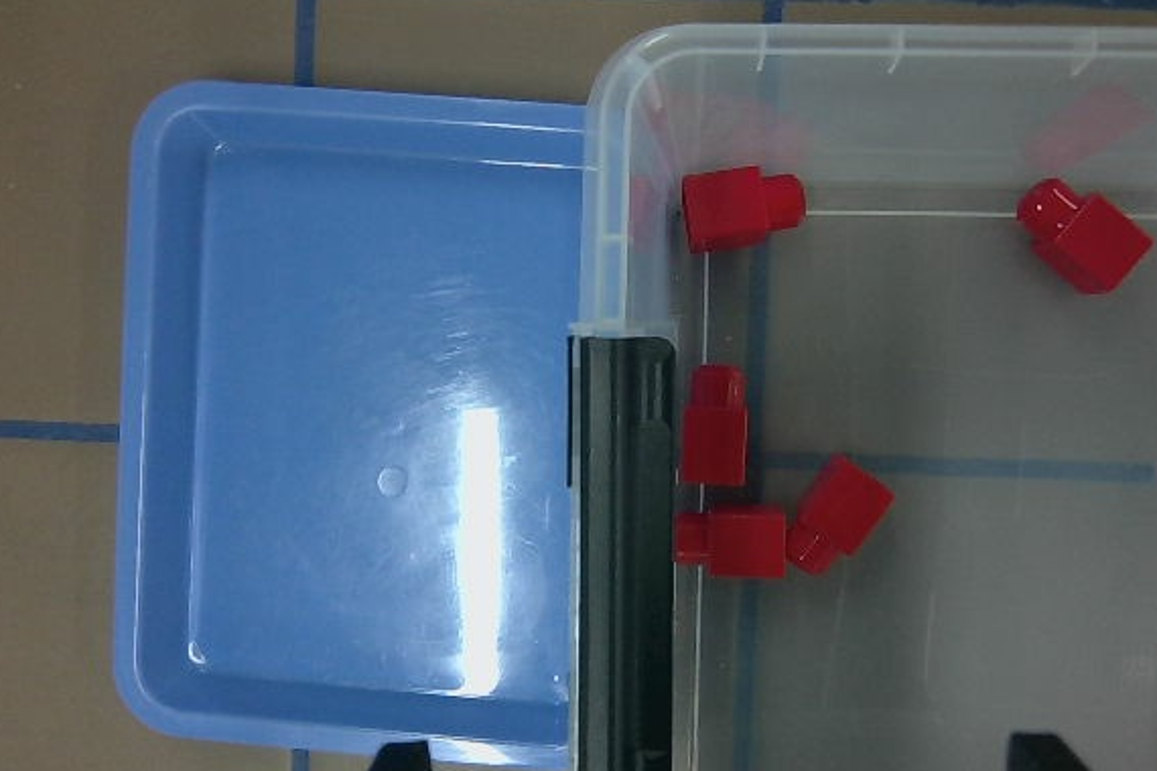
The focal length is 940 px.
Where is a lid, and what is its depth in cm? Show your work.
Position in the image: (354, 264)
Opposite edges: (338, 746), (361, 93)
Size in the image = sqrt((361 - 338)**2 + (746 - 93)**2) = 653 px
True size ~ 32.2 cm
Depth = focal length * true size / size in the image = 940 * 32.2 / 653 = 46.4 cm
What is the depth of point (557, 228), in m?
0.476
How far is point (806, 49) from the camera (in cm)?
29.9
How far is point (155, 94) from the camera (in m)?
0.481
